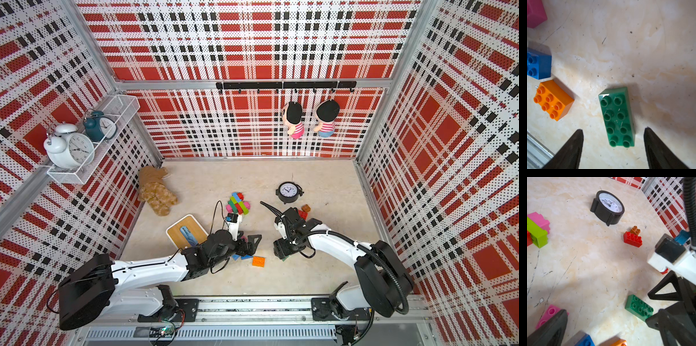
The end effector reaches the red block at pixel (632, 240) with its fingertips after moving 7.0 cm right, 0.3 cm up and 24.6 cm forward.
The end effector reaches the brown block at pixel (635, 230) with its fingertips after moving 8.8 cm right, 2.2 cm up and 29.3 cm forward.
